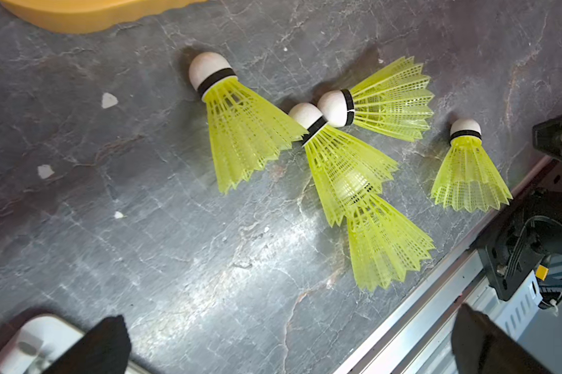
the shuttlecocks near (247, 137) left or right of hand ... left
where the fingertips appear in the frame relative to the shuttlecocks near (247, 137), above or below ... below
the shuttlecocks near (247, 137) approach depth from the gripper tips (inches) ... 4.4
